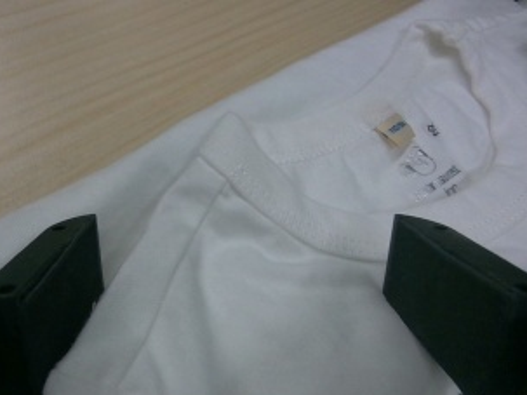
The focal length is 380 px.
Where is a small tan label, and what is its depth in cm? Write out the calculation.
Position in the image: (393, 129)
Edges: (386, 120), (408, 143)
Size in the image = √((408 - 386)² + (143 - 120)²) = 32 px
True size ≈ 1.3 cm
Distance from the camera = focal length × true size / size in the image = 380 × 1.3 / 32 = 15.4 cm
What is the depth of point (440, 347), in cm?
8.0
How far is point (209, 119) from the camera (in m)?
0.131
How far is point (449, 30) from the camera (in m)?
0.180
